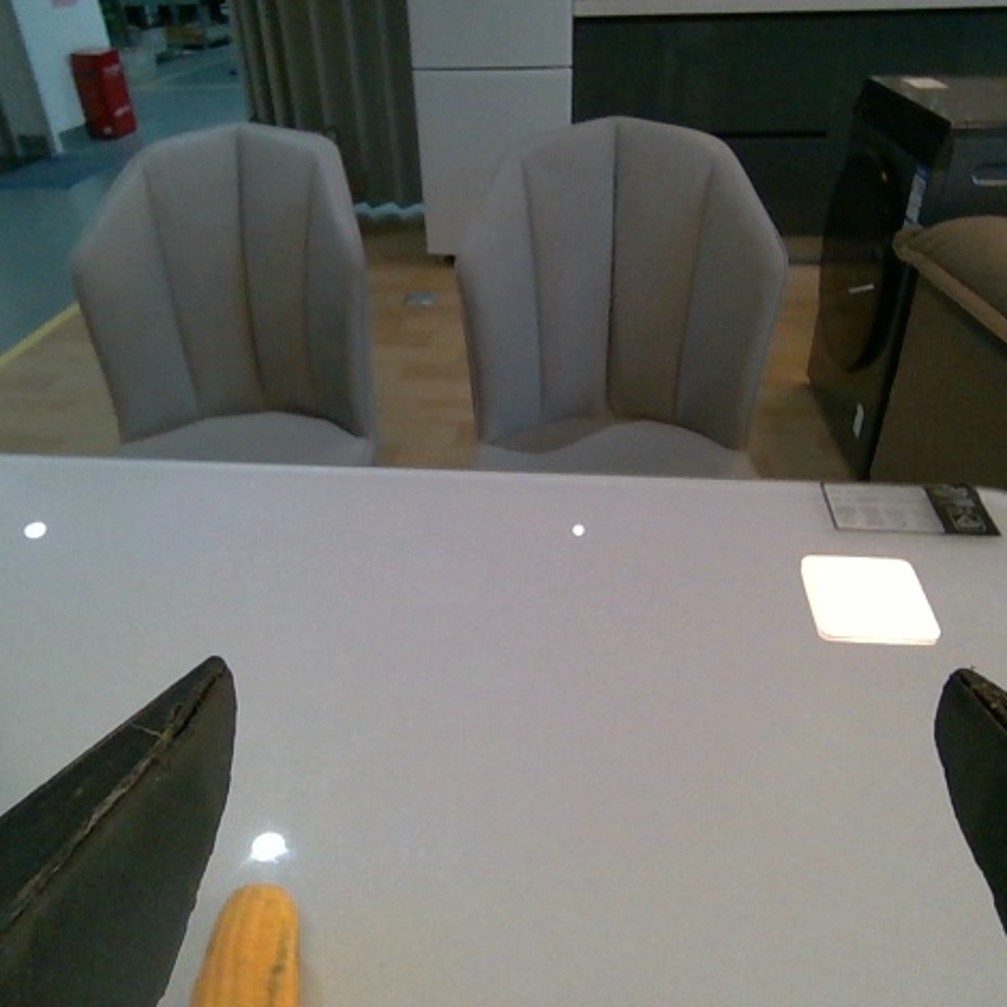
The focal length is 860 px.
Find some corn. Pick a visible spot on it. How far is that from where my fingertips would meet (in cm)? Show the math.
Where the fingertips would meet: pixel (581, 694), depth ≈ 10.0 cm
Corn: pixel (249, 969), depth ≈ 36.8 cm
Forward = object depth − fingertip depth = 36.8 − 10.0 = 26.8 cm
Right of the fingertips ≈ -12.3 cm
Down from the fingertips ≈ 18.0 cm
Distance = √(forward² + right² + down²) = √(26.8² + (-12.3)² + 18.0²) = 34.5 cm
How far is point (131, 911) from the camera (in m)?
0.078
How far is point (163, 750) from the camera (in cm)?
8.2
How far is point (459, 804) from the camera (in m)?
0.501
